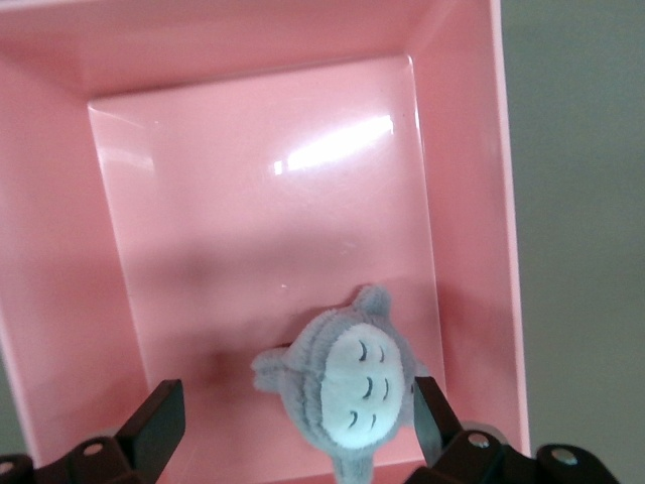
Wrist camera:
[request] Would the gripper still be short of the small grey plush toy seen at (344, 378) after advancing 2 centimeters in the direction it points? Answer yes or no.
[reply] yes
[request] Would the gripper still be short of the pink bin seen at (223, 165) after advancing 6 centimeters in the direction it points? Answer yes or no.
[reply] yes
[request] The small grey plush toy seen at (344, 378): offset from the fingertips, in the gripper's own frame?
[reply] The gripper should go 2.2 centimeters to the right, 2.2 centimeters down and 5.2 centimeters forward.
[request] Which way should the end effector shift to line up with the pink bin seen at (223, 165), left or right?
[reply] From what I can see, left.
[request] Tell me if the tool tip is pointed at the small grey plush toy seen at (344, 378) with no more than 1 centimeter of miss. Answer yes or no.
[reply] no
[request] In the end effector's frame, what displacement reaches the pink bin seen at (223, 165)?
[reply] Measured from the fingertips in the end effector's frame, the pink bin seen at (223, 165) lies 5.7 centimeters to the left, 10.0 centimeters up and 11.1 centimeters forward.
